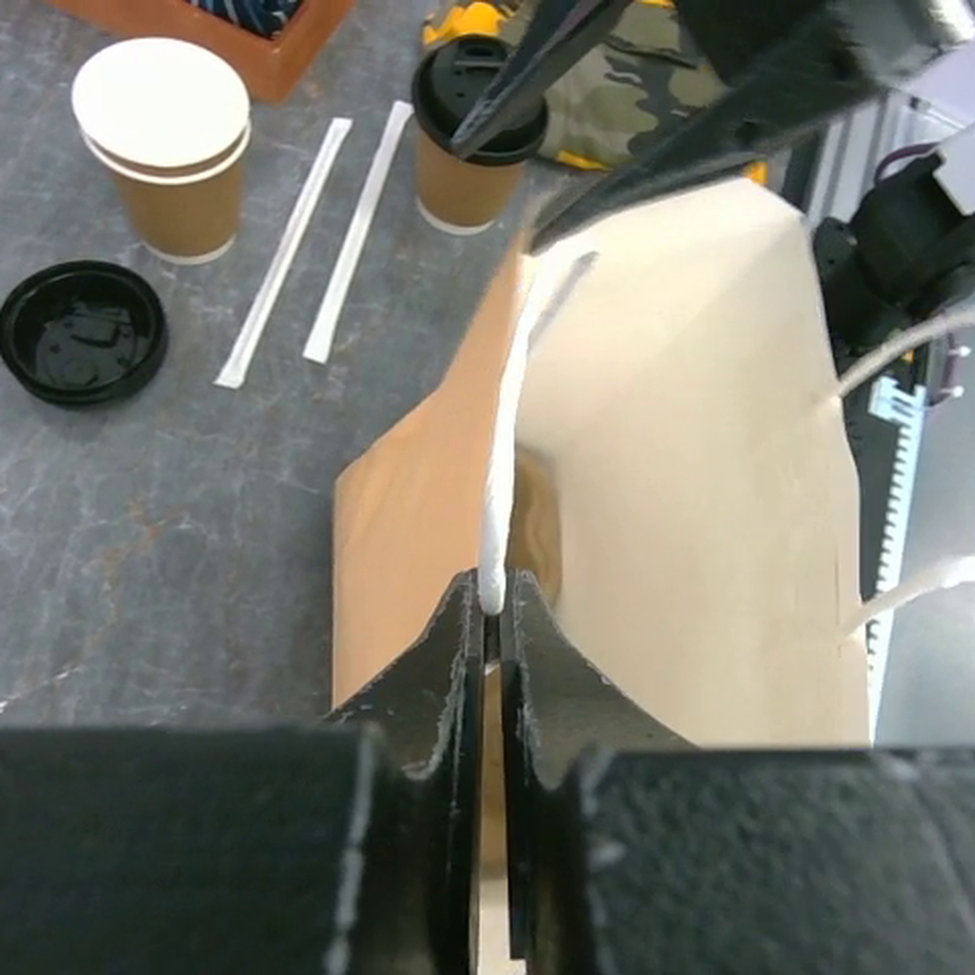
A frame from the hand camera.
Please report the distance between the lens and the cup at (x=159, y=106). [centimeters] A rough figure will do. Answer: 43 centimeters
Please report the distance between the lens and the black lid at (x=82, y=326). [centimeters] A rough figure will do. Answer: 46 centimeters
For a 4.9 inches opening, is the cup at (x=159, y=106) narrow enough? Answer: yep
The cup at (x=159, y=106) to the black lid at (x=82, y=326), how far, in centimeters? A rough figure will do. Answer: 13 centimeters
